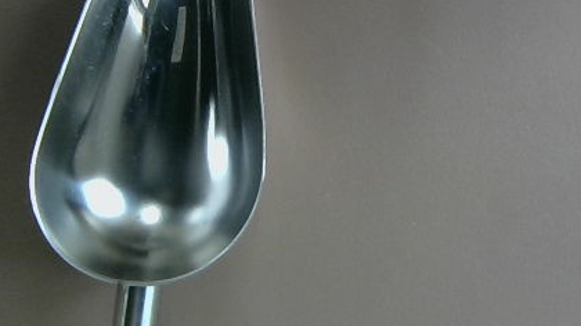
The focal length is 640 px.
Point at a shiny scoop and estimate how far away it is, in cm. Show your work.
Location: (158, 142)
Edge pixels: (34, 147), (249, 216)
Apparent size = sqrt((249 - 34)^2 + (216 - 147)^2) = 226 px
Real size: about 9.4 cm
Depth = focal length * real size / apparent size = 640 * 9.4 / 226 = 26.6 cm
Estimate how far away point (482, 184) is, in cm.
32.9
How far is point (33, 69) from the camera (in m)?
0.305
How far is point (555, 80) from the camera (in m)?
0.330
